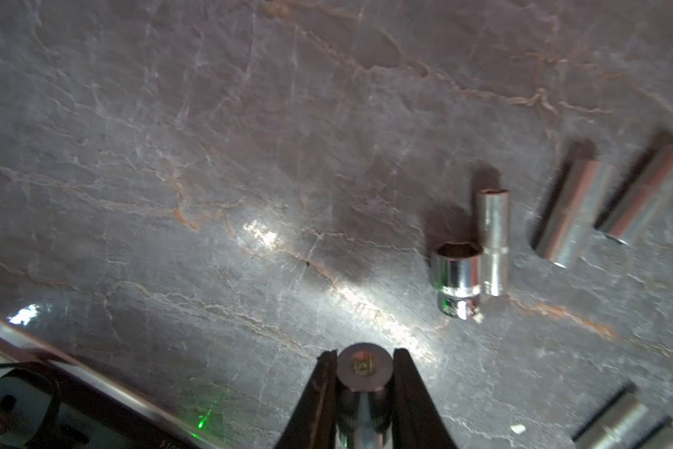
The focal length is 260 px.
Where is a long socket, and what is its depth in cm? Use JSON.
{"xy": [492, 198], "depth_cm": 12.0}
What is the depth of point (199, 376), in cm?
14.7
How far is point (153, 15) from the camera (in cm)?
11.1
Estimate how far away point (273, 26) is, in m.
0.113
